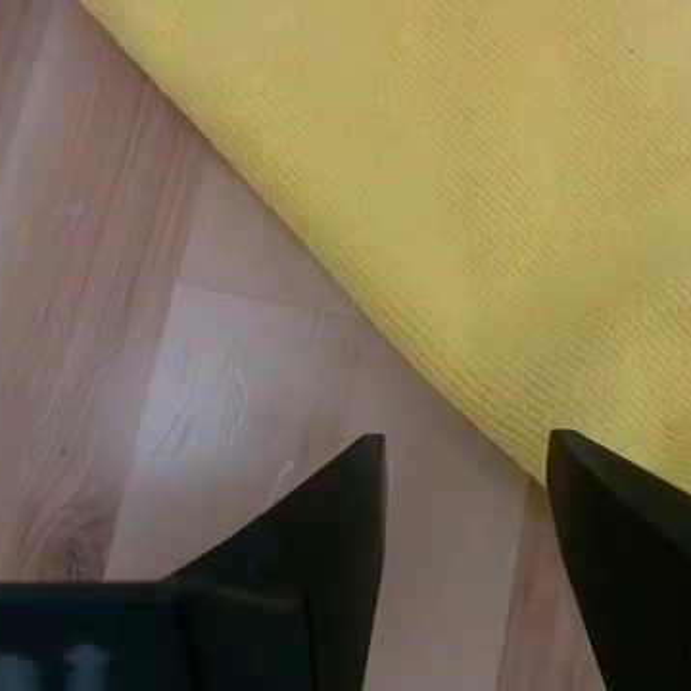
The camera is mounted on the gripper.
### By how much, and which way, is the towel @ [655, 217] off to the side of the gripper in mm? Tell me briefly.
Maybe 50 mm right.

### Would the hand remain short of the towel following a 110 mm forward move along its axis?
nope

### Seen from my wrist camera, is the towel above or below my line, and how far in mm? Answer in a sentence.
Go 35 mm up.

